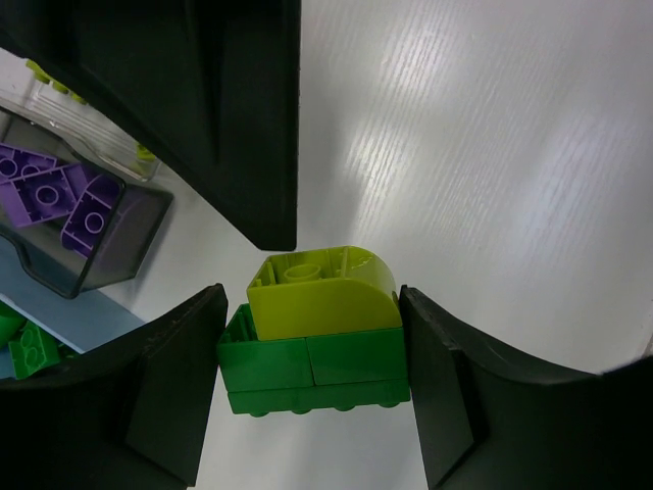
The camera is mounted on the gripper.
The green brick at (361, 356) appears at a camera distance of 0.125 meters.
Taking its longest dimension, the green brick at (361, 356) measures about 0.029 meters.
